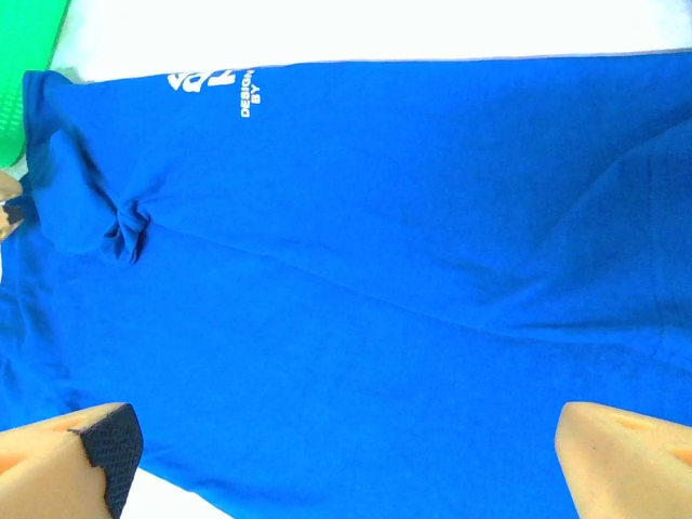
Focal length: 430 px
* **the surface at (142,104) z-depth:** 15.5 inches
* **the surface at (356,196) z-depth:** 10.7 inches
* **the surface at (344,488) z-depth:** 9.7 inches
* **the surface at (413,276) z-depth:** 9.7 inches
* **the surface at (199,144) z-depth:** 13.7 inches
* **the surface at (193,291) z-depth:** 12.8 inches
